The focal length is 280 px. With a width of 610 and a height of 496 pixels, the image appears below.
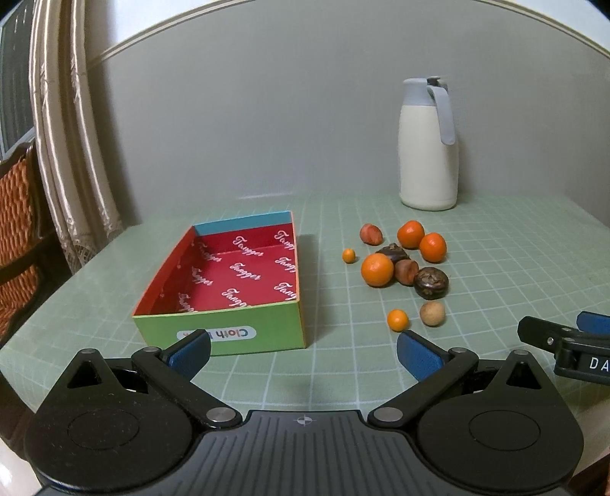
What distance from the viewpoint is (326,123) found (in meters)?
0.584

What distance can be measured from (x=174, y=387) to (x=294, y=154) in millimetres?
626

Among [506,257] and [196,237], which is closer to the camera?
[506,257]

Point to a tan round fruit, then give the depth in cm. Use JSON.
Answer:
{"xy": [432, 314], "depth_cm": 25.3}

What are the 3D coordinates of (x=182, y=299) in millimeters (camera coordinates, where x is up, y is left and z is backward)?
(-48, 160, -351)

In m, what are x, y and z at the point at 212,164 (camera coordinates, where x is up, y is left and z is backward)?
(0.245, 0.227, -0.655)

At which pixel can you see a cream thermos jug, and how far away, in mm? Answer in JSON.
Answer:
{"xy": [428, 147], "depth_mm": 459}

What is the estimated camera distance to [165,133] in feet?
2.040

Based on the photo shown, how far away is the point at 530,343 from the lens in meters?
0.143

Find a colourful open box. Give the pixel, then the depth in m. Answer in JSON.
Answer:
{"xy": [225, 322], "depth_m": 0.238}

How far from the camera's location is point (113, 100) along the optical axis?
1.887 ft

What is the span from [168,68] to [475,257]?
2.570ft

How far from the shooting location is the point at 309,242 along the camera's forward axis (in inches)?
18.43

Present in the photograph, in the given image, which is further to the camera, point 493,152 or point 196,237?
point 493,152

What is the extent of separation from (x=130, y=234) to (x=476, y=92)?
3.045 feet

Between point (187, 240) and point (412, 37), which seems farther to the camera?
point (412, 37)

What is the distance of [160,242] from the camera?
550mm

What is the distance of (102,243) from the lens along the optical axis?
2.246ft

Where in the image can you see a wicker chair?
(16, 225)

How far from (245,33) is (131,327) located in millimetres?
643

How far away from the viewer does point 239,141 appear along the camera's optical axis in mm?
621

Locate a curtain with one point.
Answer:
(73, 125)
